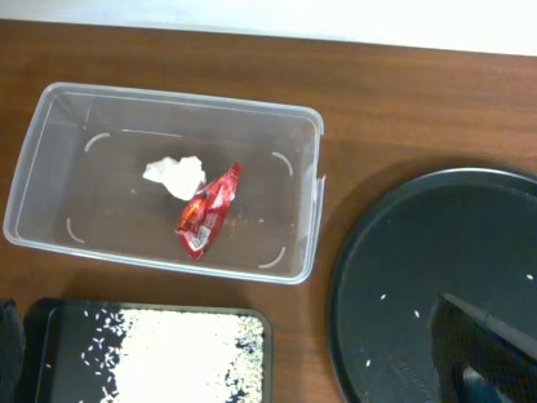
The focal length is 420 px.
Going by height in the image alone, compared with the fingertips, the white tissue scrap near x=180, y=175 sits higher.
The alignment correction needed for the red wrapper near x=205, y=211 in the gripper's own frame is 27 millimetres left and 188 millimetres down.
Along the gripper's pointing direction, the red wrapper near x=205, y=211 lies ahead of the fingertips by 351 millimetres.
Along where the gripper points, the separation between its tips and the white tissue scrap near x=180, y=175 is 375 millimetres.
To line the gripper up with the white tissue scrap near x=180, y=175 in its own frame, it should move 58 millimetres left and 152 millimetres down.
